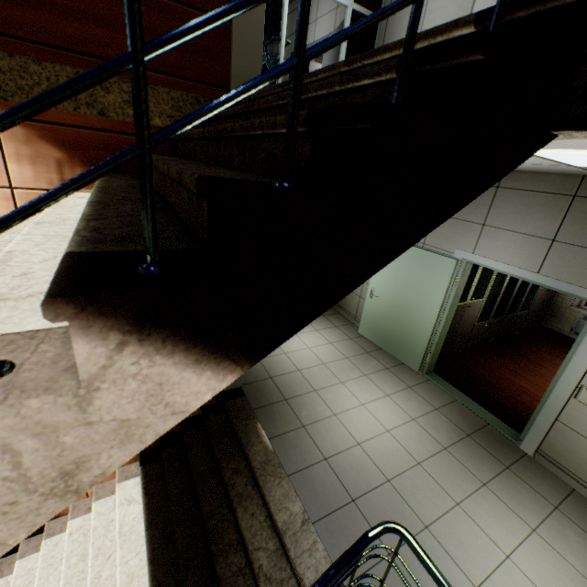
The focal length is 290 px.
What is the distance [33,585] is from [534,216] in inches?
280

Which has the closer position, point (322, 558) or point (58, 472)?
point (58, 472)

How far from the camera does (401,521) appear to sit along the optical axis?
9.36ft

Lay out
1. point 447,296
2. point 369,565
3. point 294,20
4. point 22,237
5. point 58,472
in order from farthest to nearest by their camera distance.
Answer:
1. point 294,20
2. point 447,296
3. point 369,565
4. point 22,237
5. point 58,472

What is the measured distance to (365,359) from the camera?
17.3 feet

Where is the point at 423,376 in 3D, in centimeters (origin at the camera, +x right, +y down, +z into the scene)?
(222, 142, 503)

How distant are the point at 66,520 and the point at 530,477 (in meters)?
5.73

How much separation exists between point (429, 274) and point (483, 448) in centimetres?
246

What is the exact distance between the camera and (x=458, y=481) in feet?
10.9

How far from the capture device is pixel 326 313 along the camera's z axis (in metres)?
6.82

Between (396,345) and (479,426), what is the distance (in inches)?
66.7

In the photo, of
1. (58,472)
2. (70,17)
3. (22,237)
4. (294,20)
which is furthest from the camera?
(294,20)

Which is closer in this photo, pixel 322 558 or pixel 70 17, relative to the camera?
pixel 70 17

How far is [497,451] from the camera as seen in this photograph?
3756 millimetres

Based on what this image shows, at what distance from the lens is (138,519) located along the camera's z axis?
3363 mm

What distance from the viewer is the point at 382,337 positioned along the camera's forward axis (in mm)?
5586

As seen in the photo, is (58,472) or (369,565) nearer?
(58,472)

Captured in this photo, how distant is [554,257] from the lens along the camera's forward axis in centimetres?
337

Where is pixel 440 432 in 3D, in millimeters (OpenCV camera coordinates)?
(1975, 1864, 3938)

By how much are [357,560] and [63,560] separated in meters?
3.44

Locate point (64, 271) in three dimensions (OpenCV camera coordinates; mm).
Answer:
(-410, -40, 526)

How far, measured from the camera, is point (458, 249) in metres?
4.34

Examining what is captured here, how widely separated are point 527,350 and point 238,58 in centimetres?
743
